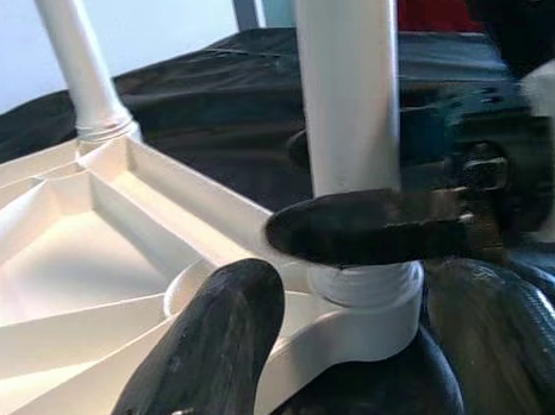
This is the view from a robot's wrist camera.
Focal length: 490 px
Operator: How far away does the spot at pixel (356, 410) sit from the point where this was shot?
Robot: 20.0 centimeters.
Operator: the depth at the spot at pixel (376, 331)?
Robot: 21.4 centimeters.
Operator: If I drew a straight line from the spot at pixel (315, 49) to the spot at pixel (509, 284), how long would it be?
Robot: 12.6 centimeters.
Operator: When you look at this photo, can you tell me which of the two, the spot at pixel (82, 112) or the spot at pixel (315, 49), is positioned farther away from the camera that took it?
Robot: The spot at pixel (82, 112).
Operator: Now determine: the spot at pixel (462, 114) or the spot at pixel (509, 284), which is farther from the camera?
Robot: The spot at pixel (462, 114).
